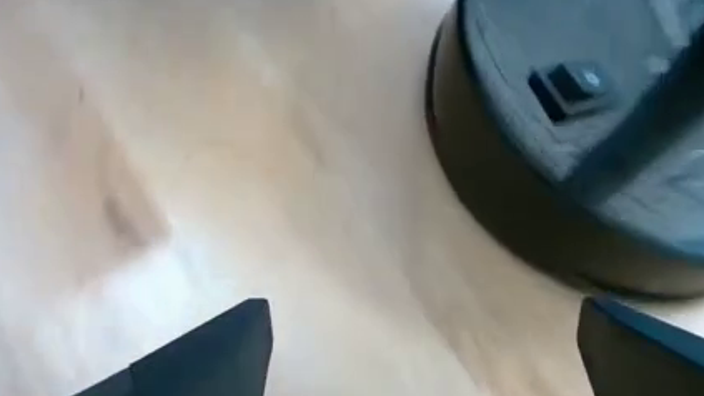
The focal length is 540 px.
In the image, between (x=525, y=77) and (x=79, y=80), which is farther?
(x=79, y=80)

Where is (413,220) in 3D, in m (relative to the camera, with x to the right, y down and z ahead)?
(0.017, 0.006, 0.149)

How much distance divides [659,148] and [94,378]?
0.143 m

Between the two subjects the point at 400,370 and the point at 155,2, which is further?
the point at 155,2

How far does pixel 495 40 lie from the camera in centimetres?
13.8

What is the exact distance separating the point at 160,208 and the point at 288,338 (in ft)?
0.162

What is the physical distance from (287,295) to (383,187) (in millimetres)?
41

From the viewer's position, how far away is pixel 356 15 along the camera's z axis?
0.598 ft

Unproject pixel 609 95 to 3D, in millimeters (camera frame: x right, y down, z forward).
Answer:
(64, -25, 131)

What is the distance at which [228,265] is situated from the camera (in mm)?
139

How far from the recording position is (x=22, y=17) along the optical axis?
17.2cm

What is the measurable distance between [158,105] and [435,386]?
0.110 metres

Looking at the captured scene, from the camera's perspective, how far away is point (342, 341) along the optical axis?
0.433 feet

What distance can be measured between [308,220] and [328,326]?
0.030 metres

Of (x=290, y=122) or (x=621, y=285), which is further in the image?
(x=290, y=122)

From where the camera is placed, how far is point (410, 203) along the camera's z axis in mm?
151

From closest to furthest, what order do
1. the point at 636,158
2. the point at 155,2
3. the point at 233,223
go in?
1. the point at 636,158
2. the point at 233,223
3. the point at 155,2

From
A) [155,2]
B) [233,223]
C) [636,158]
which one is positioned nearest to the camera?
[636,158]

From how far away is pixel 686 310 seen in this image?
0.461 ft

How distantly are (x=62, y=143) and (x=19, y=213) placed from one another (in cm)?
2.2

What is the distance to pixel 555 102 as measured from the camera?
0.129m

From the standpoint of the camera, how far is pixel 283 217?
0.481 ft

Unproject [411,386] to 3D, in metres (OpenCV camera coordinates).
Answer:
(0.015, 0.046, 0.128)
